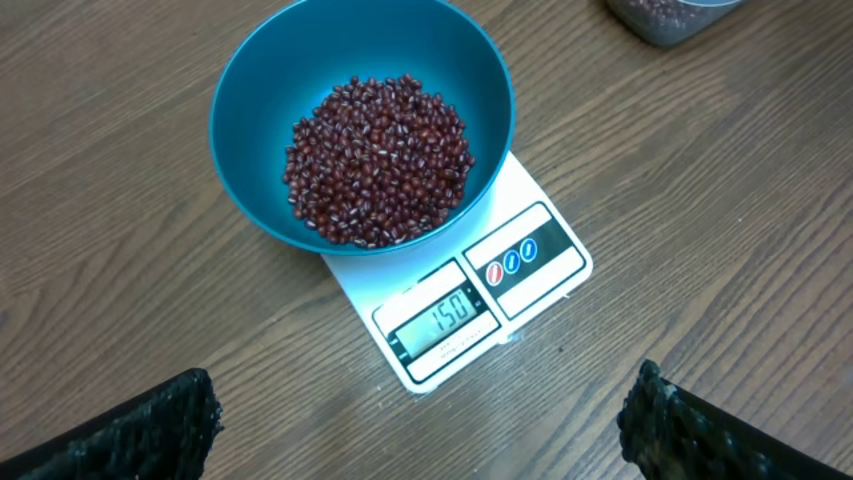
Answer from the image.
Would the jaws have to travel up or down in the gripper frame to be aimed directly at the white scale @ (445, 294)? down
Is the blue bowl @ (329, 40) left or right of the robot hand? left
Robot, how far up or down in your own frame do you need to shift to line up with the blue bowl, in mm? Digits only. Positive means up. 66
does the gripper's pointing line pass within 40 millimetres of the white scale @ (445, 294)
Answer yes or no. no
